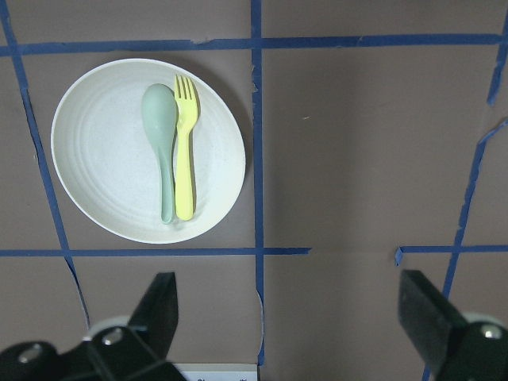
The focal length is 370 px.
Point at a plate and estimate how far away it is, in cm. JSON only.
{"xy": [103, 167], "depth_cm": 40.6}
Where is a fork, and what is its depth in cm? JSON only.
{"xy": [185, 159], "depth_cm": 39.4}
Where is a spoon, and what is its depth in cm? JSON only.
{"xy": [162, 142], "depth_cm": 38.2}
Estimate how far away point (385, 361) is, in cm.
52.6
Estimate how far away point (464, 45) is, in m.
0.359
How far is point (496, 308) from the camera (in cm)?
48.6
